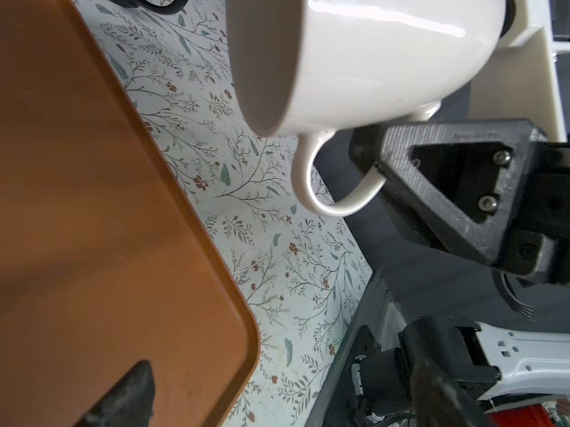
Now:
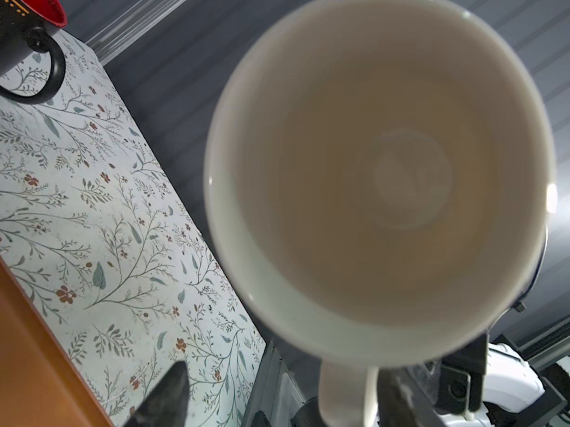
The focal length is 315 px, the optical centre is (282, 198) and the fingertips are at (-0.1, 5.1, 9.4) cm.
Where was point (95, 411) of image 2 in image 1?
[226, 277]
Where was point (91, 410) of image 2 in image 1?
[223, 275]
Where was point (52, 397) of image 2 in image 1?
[193, 256]
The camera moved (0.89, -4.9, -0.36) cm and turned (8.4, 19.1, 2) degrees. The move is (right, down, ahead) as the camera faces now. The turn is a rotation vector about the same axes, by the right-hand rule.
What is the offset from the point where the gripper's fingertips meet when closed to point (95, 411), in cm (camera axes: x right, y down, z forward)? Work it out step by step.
Match in image 1: (226, 277)
Lens distortion: small, but non-square pixels can throw off triangulation
Depth by eye ≈ 25.1 cm
Right of the camera ≈ -15.0 cm
Down from the camera ≈ 16.0 cm
Offset = (right, down, depth) - fingertips = (-15.0, 16.0, 25.1) - (-0.1, 5.1, 9.4) = (-14.9, 10.9, 15.7) cm
Would closing now pinch that exact spot? no
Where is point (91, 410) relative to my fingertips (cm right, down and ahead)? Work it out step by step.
Match in image 1: (223, 275)
Lens distortion: small, but non-square pixels can throw off triangulation
Depth by eye ≈ 25.0 cm
Right of the camera ≈ -15.2 cm
Down from the camera ≈ 15.9 cm
Offset = (right, down, depth) - fingertips = (-15.2, 15.9, 25.0) - (-0.1, 5.1, 9.4) = (-15.1, 10.8, 15.6) cm
Would closing now pinch that exact spot? no
